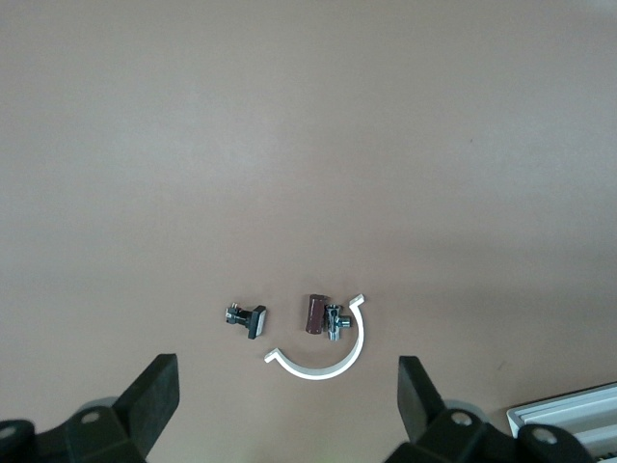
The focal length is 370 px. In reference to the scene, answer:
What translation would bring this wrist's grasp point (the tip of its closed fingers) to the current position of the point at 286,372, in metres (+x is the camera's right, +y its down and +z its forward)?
(-0.033, 0.179, 0.493)

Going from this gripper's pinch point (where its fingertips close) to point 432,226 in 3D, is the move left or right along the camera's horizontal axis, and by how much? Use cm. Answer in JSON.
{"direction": "right", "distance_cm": 20.8}

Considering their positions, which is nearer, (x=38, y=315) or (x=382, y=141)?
(x=382, y=141)

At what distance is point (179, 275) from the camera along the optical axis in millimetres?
646

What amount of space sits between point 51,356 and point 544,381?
2.875ft

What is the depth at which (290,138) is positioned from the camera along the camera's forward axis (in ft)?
1.988

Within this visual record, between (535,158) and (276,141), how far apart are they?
41.5 cm

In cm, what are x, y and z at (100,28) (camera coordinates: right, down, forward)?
(-34.1, -33.5, 59.8)

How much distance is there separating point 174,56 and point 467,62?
46.4 centimetres

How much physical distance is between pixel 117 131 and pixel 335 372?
0.546 meters

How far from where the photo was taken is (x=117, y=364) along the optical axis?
2.206ft

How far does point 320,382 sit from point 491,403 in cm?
29.9

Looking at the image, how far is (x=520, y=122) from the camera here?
0.583 metres

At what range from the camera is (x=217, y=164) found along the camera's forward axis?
0.618 meters

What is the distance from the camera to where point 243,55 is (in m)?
0.592

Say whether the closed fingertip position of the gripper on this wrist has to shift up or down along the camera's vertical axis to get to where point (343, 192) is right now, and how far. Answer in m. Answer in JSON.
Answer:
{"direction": "up", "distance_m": 0.133}

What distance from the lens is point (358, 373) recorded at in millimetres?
650

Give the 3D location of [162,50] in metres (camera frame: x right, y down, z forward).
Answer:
(-0.240, -0.298, 0.598)

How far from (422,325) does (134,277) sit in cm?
50.5

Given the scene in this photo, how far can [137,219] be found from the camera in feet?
2.090

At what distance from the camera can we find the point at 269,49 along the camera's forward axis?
58.9 cm

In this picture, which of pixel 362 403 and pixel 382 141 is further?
pixel 362 403

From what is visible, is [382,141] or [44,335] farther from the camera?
[44,335]

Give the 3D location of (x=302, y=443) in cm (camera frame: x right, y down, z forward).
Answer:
(-1.7, 37.6, 67.3)

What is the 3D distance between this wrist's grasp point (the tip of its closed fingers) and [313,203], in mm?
468
